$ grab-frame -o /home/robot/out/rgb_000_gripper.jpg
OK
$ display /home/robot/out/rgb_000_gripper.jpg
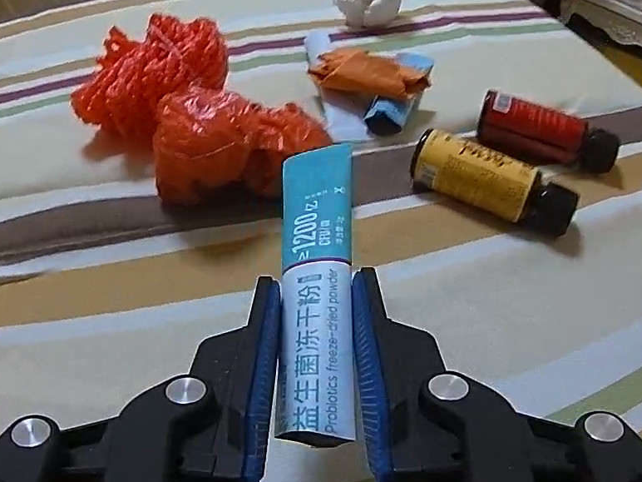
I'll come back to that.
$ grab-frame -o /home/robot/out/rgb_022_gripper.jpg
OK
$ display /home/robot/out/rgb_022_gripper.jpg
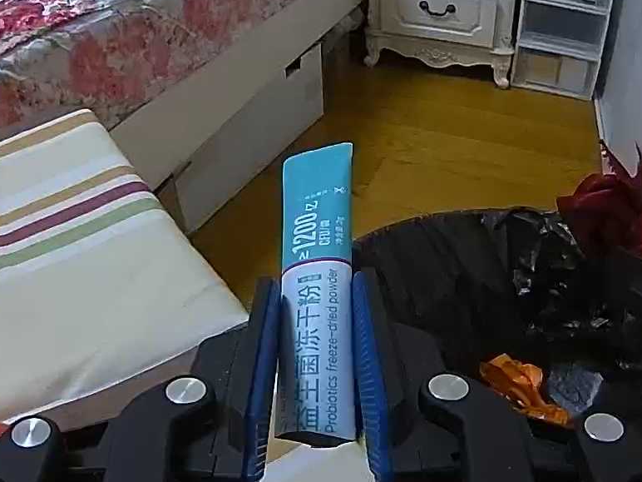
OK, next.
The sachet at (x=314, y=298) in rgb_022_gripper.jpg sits eleven centimetres from the camera.
